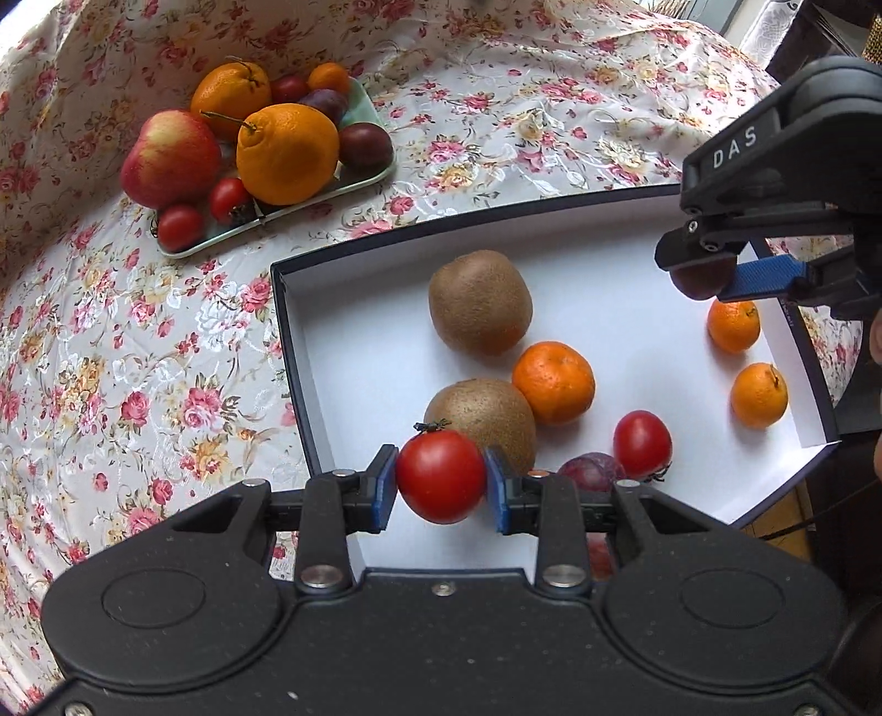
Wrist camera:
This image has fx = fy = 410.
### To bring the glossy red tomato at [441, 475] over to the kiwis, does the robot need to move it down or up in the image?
Up.

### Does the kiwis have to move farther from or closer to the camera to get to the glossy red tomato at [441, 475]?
Closer.

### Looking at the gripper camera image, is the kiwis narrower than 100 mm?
Yes.

